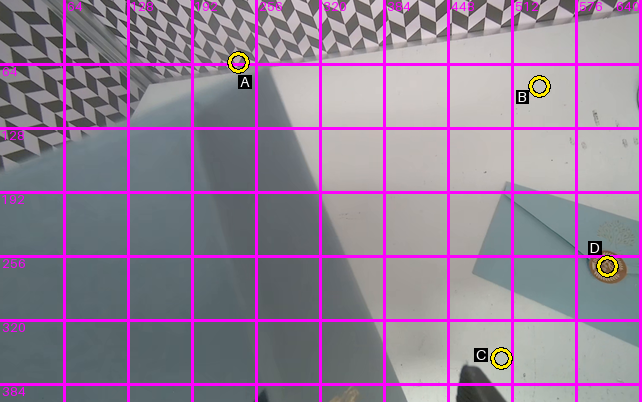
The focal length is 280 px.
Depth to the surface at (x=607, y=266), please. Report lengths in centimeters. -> 22.6 centimeters
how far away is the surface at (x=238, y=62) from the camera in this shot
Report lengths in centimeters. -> 59.2 centimeters
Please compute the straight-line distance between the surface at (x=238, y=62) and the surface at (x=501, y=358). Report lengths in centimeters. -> 61.3 centimeters
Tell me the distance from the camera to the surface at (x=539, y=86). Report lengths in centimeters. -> 33.7 centimeters
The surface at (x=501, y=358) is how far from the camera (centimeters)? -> 23.3 centimeters
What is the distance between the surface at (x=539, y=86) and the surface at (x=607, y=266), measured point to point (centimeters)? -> 22.5 centimeters
